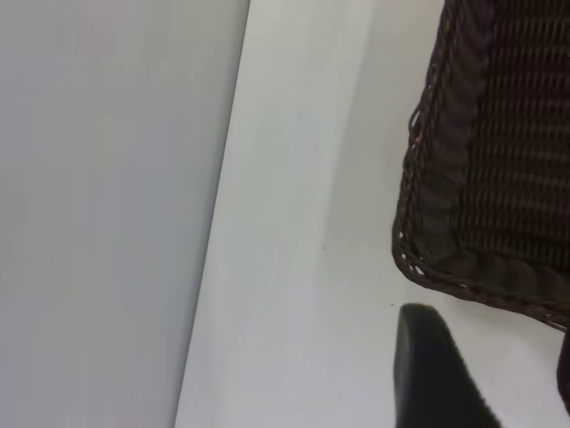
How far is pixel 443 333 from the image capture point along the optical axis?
10.9cm

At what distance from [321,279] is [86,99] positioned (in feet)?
1.04

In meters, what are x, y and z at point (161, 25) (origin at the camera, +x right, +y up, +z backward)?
(-0.140, 0.211, -0.593)

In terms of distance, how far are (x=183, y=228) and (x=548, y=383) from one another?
605 mm

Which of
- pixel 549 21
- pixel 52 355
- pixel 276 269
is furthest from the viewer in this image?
pixel 276 269

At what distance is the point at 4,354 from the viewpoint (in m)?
0.51

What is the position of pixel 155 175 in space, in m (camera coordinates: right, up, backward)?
(-0.157, 0.052, -0.632)

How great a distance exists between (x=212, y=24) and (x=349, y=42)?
0.556 feet

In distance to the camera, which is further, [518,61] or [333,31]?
[333,31]

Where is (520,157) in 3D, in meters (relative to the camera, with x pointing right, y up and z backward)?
(0.203, 0.056, -0.488)

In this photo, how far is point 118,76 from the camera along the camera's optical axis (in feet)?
1.83

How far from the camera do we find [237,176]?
2.257ft

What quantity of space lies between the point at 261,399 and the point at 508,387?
0.939 ft

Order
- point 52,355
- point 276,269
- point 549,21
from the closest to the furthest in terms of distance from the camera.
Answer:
1. point 549,21
2. point 52,355
3. point 276,269

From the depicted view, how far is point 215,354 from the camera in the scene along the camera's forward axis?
701 mm

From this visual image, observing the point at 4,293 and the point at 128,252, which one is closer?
the point at 4,293

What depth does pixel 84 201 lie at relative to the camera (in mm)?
551

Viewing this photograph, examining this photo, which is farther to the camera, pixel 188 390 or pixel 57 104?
pixel 188 390

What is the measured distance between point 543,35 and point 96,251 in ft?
1.57

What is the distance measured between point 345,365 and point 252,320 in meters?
0.13

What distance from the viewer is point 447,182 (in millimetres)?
488

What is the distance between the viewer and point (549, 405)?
0.12m

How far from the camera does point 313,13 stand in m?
0.64
